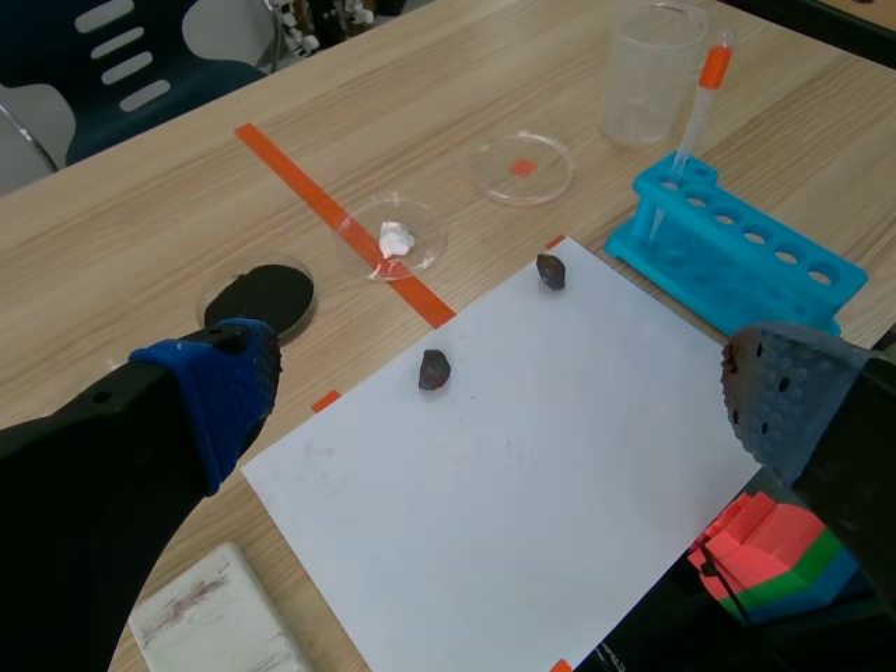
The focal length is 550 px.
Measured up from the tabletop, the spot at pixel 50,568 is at 0.26 meters.
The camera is 0.32 meters above the tabletop.
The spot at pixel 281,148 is 0.00 meters above the tabletop.
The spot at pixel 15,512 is 0.27 meters above the tabletop.
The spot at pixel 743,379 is 0.23 meters above the tabletop.
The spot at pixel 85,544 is 0.25 meters above the tabletop.
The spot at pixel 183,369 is 0.25 meters above the tabletop.
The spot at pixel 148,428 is 0.25 meters above the tabletop.
